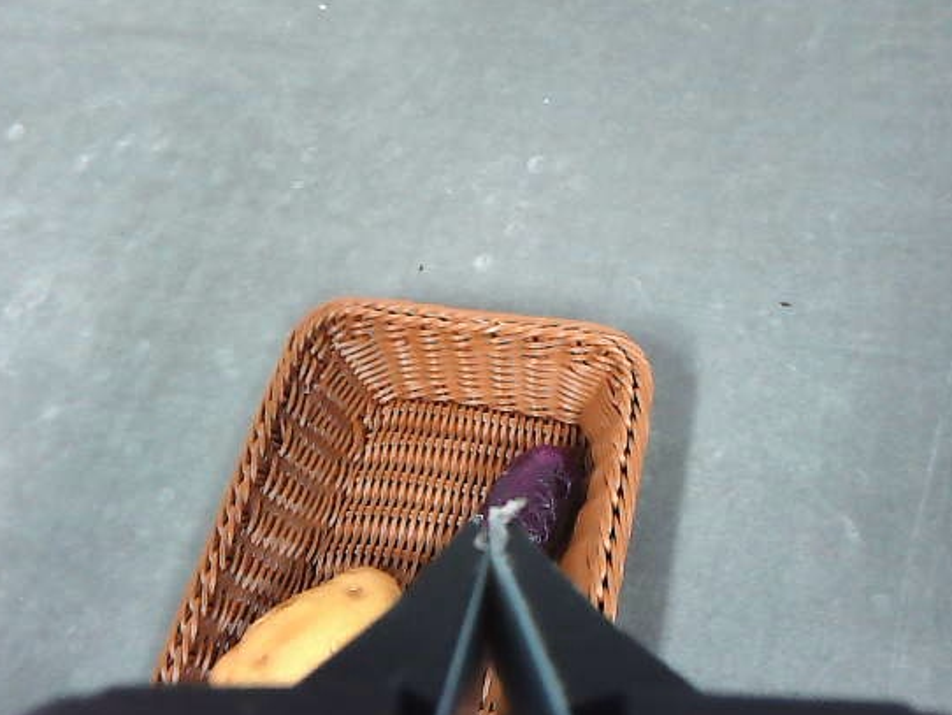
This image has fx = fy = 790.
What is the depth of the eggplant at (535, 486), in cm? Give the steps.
Physical span ~ 4.0 cm
Opposite edges: (505, 471), (578, 507)
Apparent span = sqrt((578 - 505)**2 + (507 - 471)**2) = 81 px
Depth = focal length * physical span / apparent span = 790 * 4.0 / 81 = 39.0 cm
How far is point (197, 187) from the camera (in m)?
0.571
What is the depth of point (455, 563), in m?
0.110
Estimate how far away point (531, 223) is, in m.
0.515
